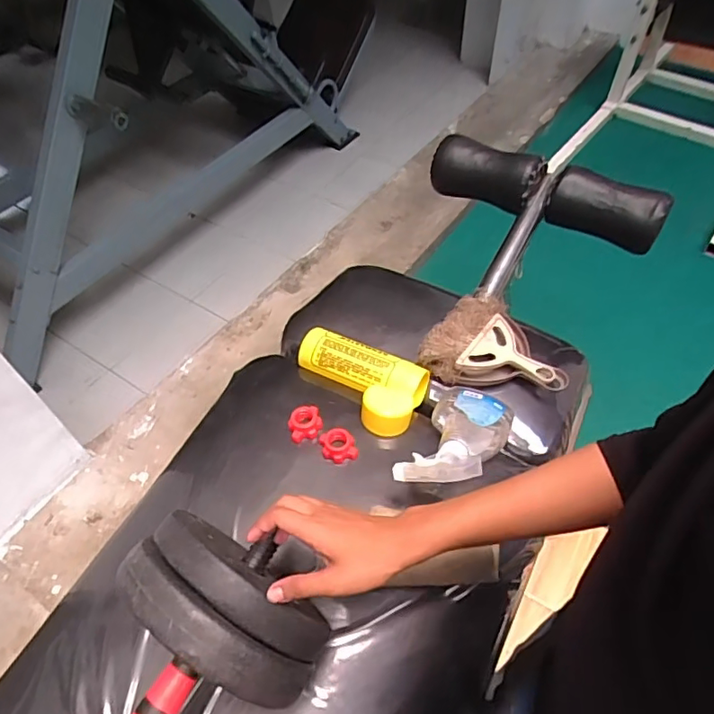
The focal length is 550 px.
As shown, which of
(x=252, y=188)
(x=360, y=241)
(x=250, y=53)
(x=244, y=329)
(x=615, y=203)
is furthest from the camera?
(x=252, y=188)

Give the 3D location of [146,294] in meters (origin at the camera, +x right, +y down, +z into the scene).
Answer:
(-0.802, -0.238, 2.096)

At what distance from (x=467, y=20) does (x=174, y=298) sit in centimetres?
162.6

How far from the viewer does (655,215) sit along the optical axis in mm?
1018

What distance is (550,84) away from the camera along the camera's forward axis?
207.0cm

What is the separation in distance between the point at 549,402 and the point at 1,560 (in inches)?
47.54

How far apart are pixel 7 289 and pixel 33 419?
49.07 inches

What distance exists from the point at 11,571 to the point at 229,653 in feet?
3.54

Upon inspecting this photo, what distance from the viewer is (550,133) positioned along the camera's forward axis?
204.4 centimetres

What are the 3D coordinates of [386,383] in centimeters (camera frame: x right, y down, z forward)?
(3.9, 3.5, 73.1)

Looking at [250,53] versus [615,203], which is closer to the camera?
[615,203]

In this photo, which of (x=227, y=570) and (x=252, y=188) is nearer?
(x=227, y=570)

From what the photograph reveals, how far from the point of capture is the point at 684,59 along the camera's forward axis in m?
2.03

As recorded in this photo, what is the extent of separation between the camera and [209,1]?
1.70 metres

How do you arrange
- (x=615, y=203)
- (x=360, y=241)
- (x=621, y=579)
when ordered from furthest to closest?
(x=360, y=241), (x=615, y=203), (x=621, y=579)

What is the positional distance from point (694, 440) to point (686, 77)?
7.518 ft

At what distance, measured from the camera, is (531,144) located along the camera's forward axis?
2.06 meters

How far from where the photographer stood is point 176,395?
149.5 centimetres

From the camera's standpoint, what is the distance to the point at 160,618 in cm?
41.9

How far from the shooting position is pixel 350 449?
0.68 meters

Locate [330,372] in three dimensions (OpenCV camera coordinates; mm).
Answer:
(-37, 22, 776)

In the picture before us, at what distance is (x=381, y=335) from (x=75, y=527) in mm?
880
